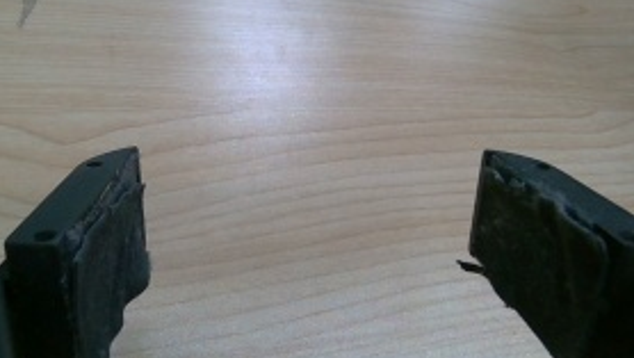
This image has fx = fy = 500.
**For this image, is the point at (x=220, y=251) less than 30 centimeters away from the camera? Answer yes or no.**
Yes.

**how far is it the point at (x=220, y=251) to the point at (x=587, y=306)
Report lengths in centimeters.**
9.1 centimeters.

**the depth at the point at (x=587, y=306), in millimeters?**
75 millimeters.

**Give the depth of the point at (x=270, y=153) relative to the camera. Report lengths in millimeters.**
168 millimeters.

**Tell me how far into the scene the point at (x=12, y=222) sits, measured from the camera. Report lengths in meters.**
0.126 meters.

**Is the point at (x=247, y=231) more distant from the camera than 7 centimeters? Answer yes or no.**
Yes.

